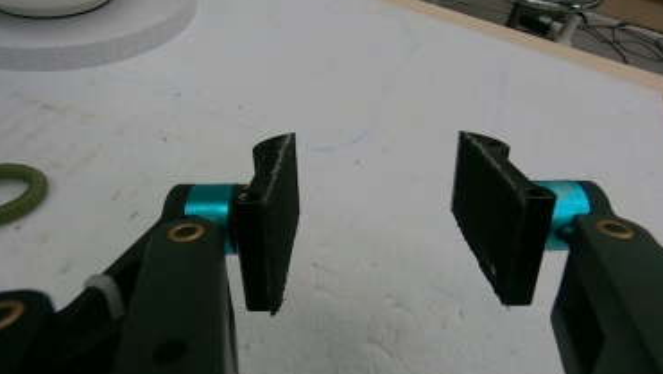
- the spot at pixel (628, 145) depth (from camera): 9.6 inches
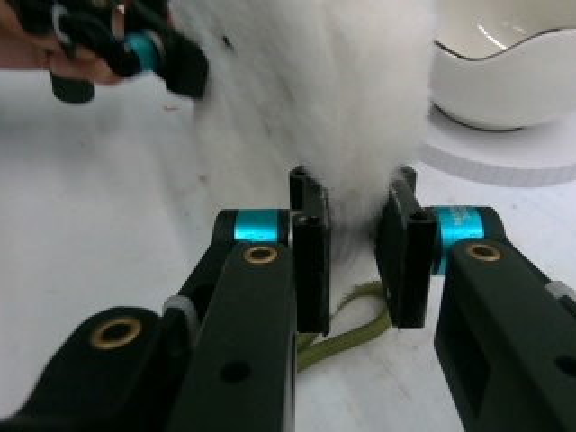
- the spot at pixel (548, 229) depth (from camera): 8.2 inches
